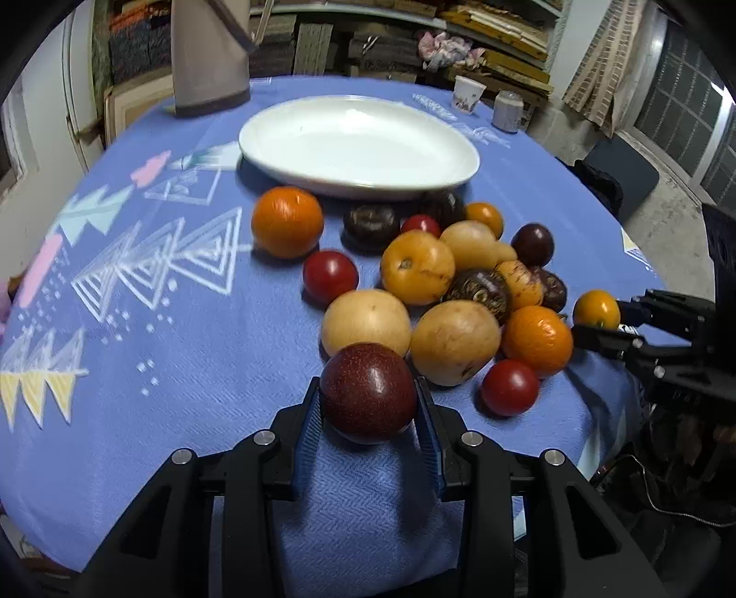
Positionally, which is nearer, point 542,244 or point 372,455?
point 372,455

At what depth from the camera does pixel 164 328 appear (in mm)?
140

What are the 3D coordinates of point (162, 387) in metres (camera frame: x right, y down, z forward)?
(-0.113, 0.040, 0.121)

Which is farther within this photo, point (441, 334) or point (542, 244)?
point (542, 244)

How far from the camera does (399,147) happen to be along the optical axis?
11.59 inches

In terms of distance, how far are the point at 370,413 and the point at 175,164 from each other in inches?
13.79

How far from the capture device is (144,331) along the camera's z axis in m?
0.14

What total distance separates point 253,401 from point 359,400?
66 millimetres

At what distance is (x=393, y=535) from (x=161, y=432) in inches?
4.93

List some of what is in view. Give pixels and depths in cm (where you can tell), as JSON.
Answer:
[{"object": "yellow fruit", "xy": [595, 308], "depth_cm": 14.1}, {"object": "small jar", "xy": [507, 109], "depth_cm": 43.4}, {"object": "empty white plate", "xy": [359, 179]}, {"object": "dark red speckled fruit", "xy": [368, 390], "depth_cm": 9.5}, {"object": "grey-beige bag", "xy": [209, 55]}, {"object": "paper cup", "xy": [467, 94], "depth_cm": 45.8}]

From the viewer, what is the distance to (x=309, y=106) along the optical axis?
0.30 meters

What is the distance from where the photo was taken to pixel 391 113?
0.32 m

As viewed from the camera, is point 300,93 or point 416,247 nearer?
point 416,247

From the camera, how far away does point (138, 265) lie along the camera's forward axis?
0.16 metres

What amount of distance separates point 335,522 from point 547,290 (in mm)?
202

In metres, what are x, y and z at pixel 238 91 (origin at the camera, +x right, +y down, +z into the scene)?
(-0.239, -0.407, 0.357)

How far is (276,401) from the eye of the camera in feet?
0.43

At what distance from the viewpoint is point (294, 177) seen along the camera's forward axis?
0.615ft
